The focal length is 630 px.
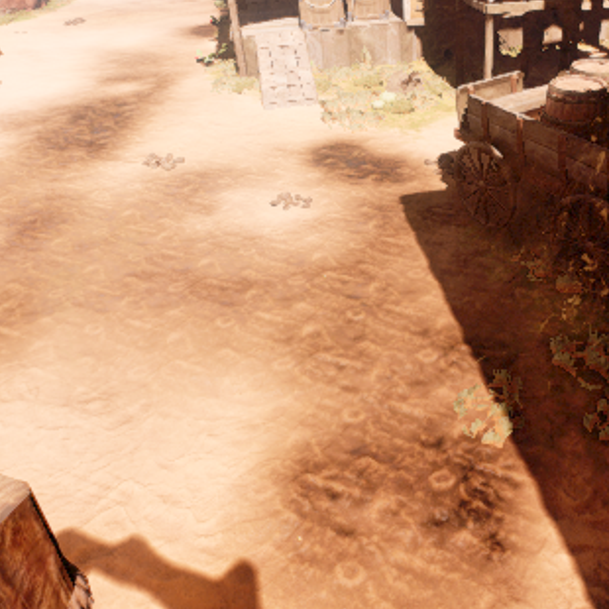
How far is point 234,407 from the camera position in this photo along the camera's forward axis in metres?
6.00

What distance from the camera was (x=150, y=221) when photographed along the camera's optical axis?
905 centimetres

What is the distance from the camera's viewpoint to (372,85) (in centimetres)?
1269

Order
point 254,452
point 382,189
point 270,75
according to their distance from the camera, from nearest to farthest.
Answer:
point 254,452, point 382,189, point 270,75

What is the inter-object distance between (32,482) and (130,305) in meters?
2.31

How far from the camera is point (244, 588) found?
467cm

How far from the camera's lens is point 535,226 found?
7.74m

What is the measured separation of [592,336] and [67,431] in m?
4.85

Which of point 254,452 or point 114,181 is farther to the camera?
point 114,181

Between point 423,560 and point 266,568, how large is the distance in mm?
1088

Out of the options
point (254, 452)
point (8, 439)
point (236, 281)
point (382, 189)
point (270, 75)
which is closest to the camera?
point (254, 452)

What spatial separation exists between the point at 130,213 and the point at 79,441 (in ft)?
13.8

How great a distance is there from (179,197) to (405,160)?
3.53 m

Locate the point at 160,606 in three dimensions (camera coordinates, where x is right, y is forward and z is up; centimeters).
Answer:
(-90, 468, -192)

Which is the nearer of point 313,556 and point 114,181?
point 313,556

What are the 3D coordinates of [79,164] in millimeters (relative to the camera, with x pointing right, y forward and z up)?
(-3732, 10954, 2453)

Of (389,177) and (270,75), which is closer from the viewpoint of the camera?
(389,177)

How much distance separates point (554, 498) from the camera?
4.80 metres

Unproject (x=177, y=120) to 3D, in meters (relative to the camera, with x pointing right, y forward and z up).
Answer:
(-2.42, 12.25, 3.64)

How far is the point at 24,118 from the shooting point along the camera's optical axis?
13099mm

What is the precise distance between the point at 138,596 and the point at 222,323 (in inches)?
112

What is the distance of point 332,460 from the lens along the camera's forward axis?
212 inches

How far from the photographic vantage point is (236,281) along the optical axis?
299 inches
